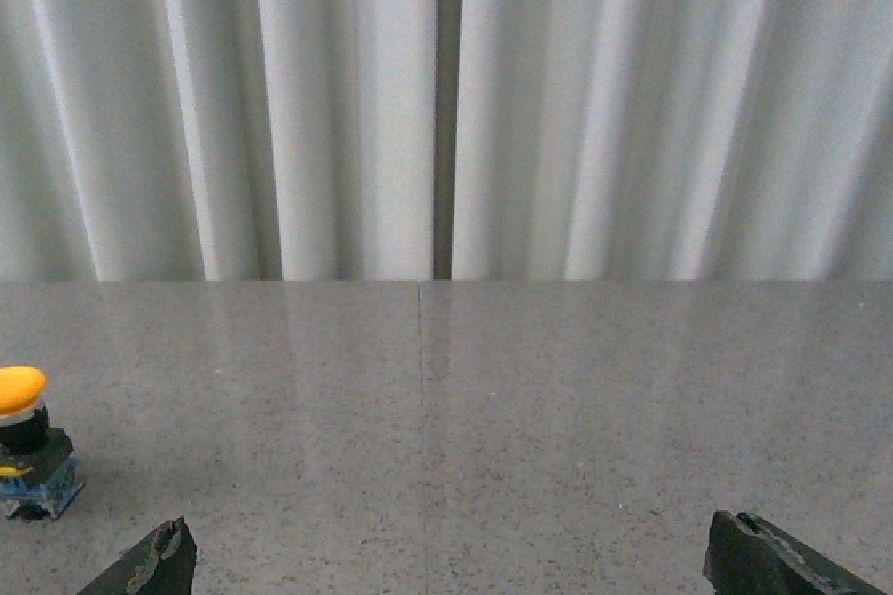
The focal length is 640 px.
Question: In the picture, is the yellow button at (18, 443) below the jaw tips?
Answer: no

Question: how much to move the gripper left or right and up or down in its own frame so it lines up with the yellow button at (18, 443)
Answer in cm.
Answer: 19.5 left; 11.6 down

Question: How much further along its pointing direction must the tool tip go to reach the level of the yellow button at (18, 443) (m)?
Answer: 0.193

